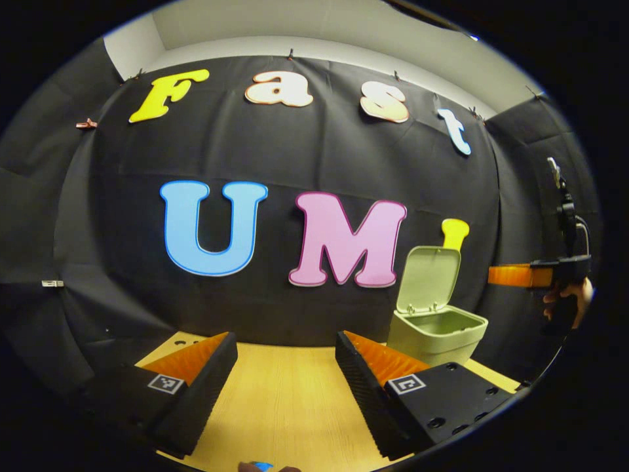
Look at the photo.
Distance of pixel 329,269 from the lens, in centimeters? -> 63.6 centimeters
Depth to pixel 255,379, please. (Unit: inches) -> 18.0 inches
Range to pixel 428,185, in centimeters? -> 66.9 centimeters
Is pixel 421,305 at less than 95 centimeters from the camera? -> yes
